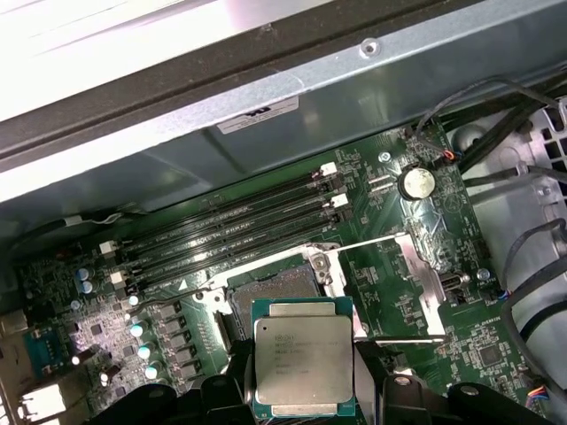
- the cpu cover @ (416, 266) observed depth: 23.1 centimetres
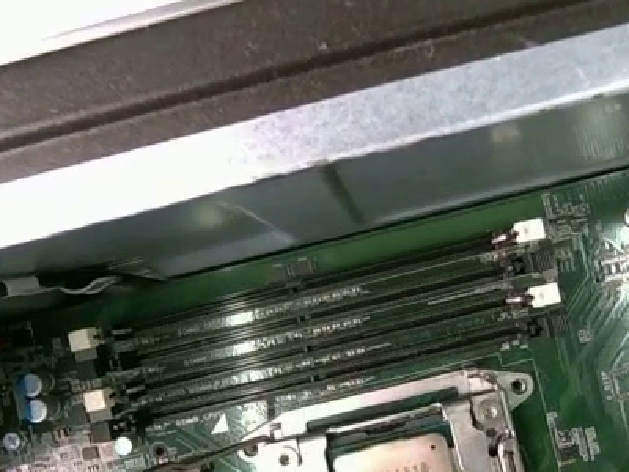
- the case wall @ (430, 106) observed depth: 6.5 centimetres
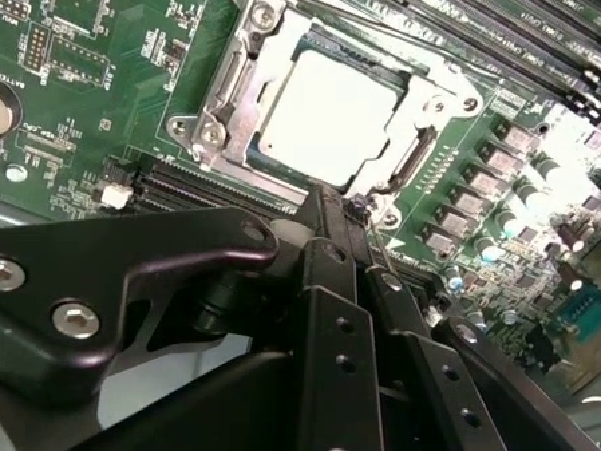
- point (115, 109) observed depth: 19.7 centimetres
